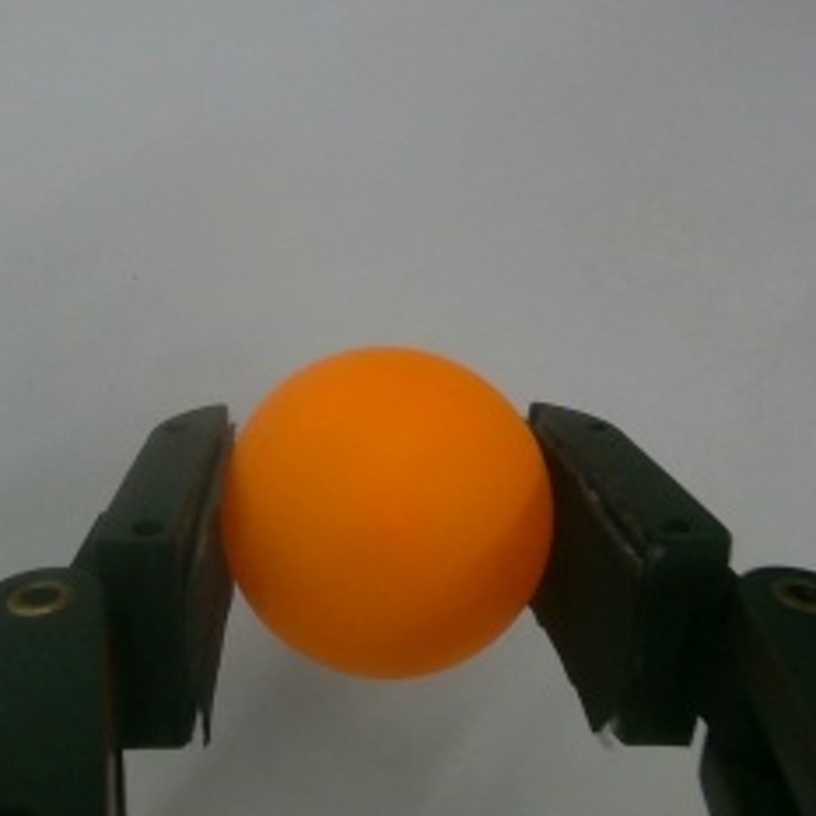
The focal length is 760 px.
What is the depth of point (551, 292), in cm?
20.1
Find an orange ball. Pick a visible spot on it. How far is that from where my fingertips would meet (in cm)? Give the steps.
Where the fingertips would meet: at (370, 470), depth ≈ 11.4 cm
Orange ball: at (390, 488), depth ≈ 6.7 cm
Forward = object depth - fingertip depth = 6.7 - 11.4 = -4.7 cm
Right of the fingertips ≈ -0.2 cm
Down from the fingertips ≈ -0.1 cm
Distance = √(forward² + right² + down²) = √((-4.7)² + (-0.2)² + (-0.1)²) = 4.7 cm
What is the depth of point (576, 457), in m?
0.081
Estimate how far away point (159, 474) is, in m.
0.084
